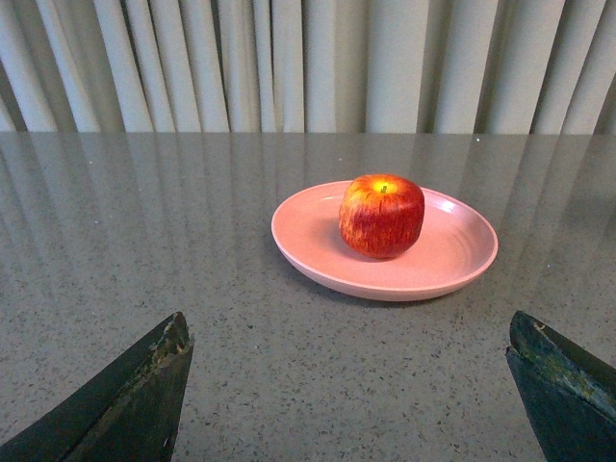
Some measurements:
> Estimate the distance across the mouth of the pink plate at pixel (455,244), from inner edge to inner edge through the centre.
18.3 cm
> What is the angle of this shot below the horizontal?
28°
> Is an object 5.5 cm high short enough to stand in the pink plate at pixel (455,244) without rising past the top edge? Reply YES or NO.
NO
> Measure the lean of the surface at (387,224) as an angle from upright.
10°
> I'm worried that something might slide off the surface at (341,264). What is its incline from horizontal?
3°
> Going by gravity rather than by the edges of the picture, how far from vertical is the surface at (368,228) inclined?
3°
